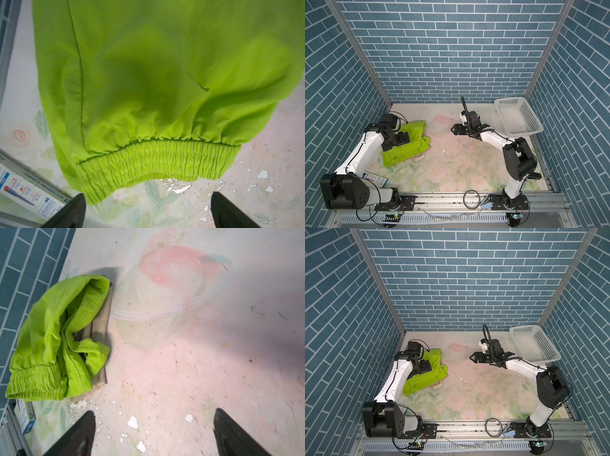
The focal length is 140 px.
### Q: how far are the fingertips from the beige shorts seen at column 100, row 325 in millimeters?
262 millimetres away.

